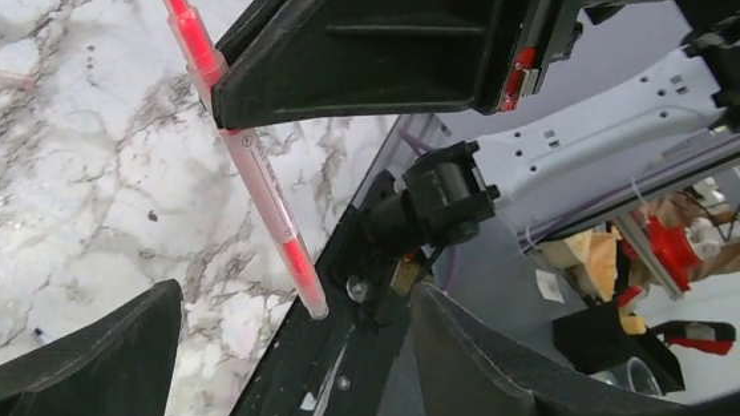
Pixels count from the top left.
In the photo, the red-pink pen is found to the left of the gripper.
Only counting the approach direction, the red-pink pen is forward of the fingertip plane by 3 centimetres.
